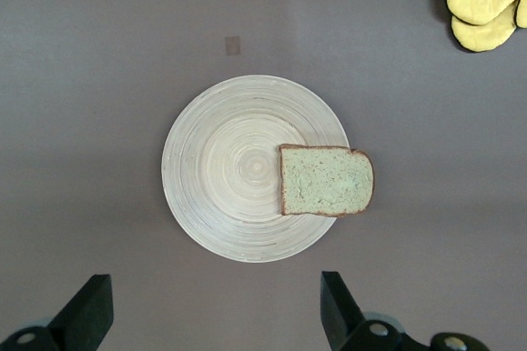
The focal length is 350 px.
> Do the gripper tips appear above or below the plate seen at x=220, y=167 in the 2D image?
below
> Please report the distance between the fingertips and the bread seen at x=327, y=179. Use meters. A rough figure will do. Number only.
0.41
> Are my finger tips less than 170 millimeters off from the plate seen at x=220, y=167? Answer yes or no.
no
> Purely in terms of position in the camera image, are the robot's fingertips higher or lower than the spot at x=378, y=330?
higher
